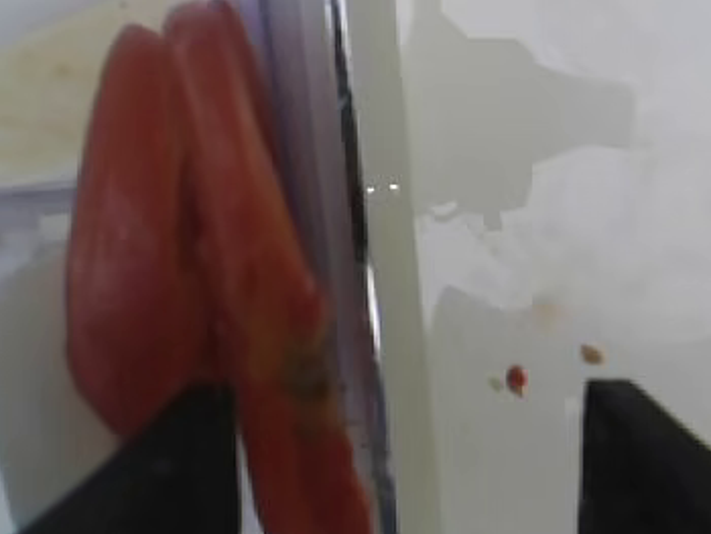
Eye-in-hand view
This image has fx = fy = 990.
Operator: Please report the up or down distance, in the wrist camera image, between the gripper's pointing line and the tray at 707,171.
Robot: Up 1.3 cm
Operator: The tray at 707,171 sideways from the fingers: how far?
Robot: Right 5.5 cm
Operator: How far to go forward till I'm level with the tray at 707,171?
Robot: 6.9 cm
